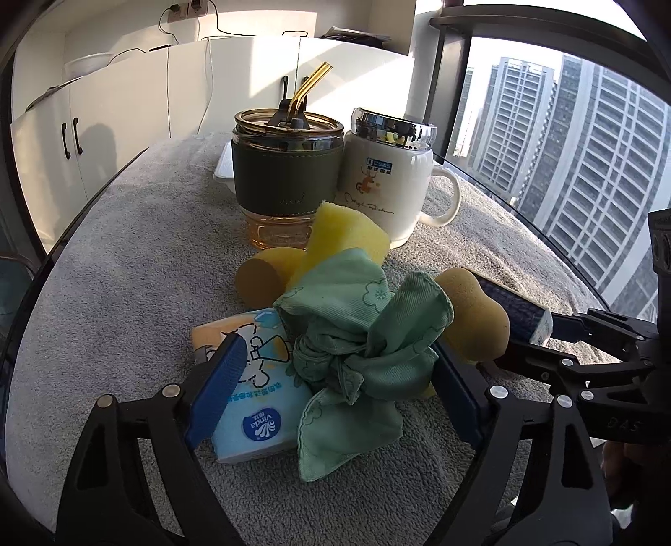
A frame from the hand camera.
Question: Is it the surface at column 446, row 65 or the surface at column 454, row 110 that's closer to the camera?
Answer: the surface at column 446, row 65

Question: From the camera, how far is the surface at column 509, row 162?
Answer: 64.7 centimetres

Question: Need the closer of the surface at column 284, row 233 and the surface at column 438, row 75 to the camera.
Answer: the surface at column 284, row 233

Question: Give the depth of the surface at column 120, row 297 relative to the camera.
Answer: 15.8 centimetres

